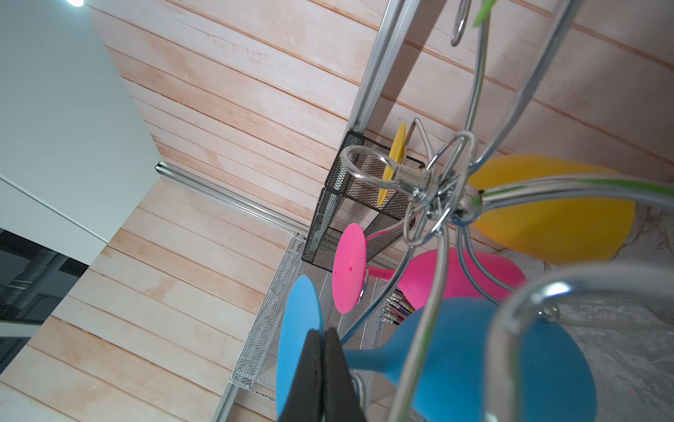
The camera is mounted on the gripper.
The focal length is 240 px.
**Question:** what is distance between the surface at (382, 13) and the surface at (180, 189)
**Answer:** 76.2 centimeters.

**Question:** what is distance between the surface at (53, 364) and the surface at (114, 358)
**Answer:** 13.1 centimeters.

**Question:** what is distance between the surface at (512, 190) and the surface at (155, 241)
**Answer:** 85.1 centimeters.

**Question:** In this picture, how far from the camera is the surface at (155, 241)?
**Answer:** 71.4 centimeters.

**Question:** For this image, determine the depth of the surface at (512, 190).
**Answer:** 10.6 centimeters.

**Question:** Find the depth of the surface at (382, 13).
**Answer:** 28.6 centimeters.

**Question:** Please tell me the depth of the surface at (66, 314) as seen from the camera.
**Answer:** 60.8 centimeters.

**Question:** Of the surface at (53, 364) and the surface at (180, 189), which sits deeper in the scene?
**Answer:** The surface at (180, 189).

